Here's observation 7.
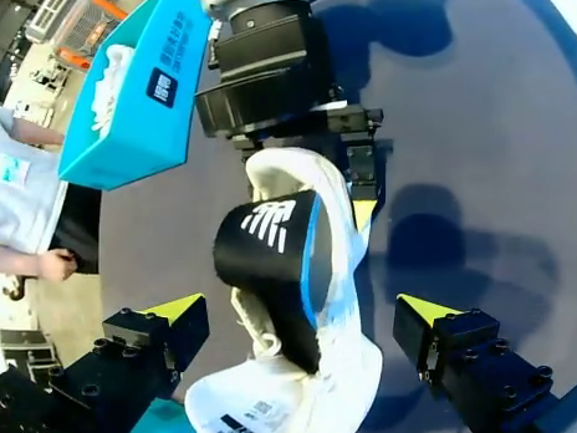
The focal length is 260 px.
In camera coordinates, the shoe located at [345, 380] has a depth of 0.164 m.
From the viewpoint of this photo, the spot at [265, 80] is 0.118 m away.
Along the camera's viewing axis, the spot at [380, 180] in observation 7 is 0.249 m out.
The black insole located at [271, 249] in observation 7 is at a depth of 0.143 m.
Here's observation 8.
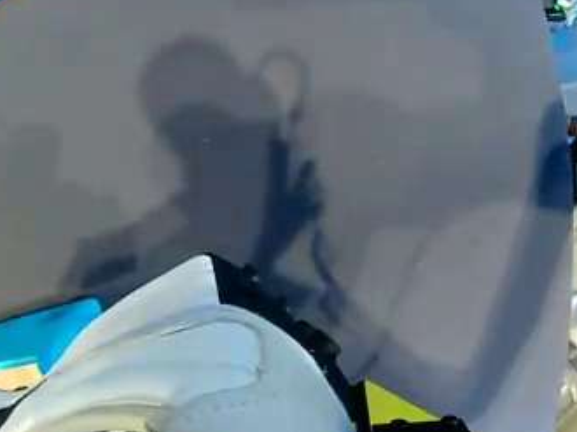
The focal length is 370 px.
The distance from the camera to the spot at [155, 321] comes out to 0.107 m.
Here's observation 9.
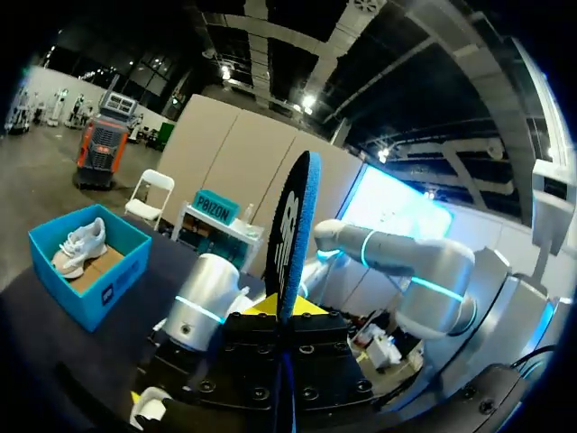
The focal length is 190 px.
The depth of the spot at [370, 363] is 1.630 m.
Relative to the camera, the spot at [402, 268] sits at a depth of 0.334 m.
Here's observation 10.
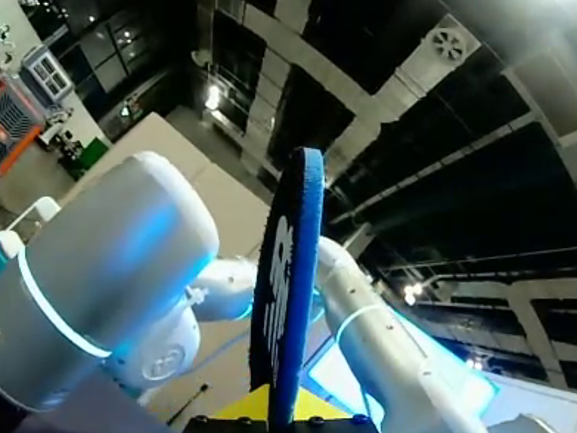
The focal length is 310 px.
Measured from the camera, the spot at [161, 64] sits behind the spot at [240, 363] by 5.274 m.
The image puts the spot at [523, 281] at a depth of 4.733 m.
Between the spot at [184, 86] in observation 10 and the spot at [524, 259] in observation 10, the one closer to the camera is the spot at [524, 259] in observation 10.
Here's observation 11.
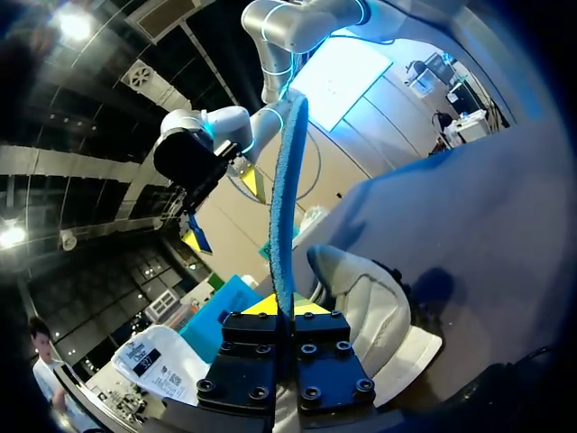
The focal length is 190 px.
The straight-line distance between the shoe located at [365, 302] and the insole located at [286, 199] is 0.072 m.
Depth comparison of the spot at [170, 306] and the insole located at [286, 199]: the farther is the spot at [170, 306].
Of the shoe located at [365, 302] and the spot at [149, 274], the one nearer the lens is the shoe located at [365, 302].
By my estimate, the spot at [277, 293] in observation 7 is 0.142 m from the camera.
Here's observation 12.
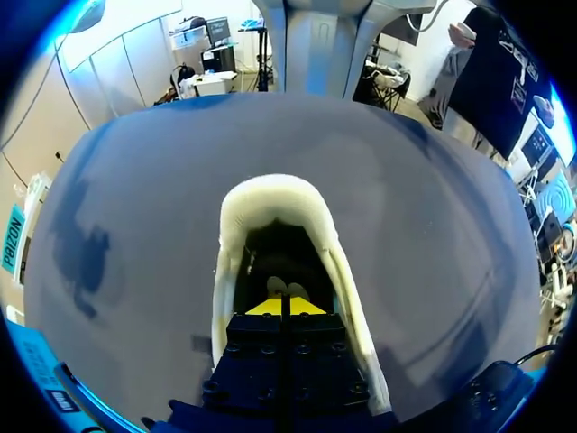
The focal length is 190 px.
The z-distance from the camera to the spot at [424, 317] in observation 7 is 0.078 m.
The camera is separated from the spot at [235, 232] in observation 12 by 0.073 m.
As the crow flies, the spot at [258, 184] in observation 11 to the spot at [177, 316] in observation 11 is 3.122 m.
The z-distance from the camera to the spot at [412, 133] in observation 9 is 4.456 m.
